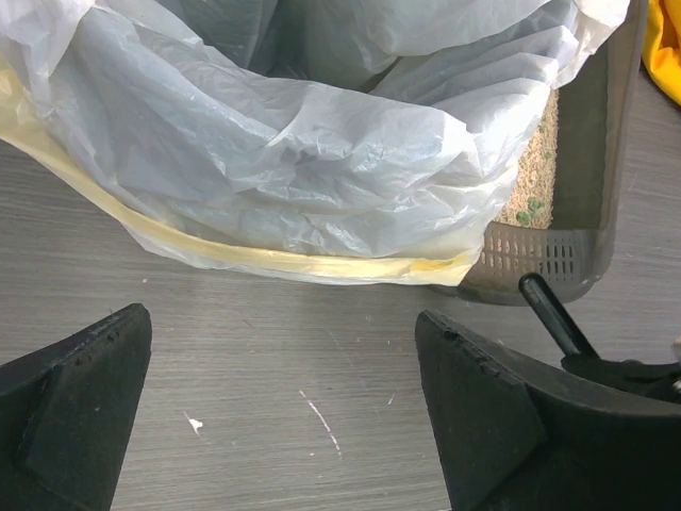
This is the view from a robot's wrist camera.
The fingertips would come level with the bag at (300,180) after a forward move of 0.03m.
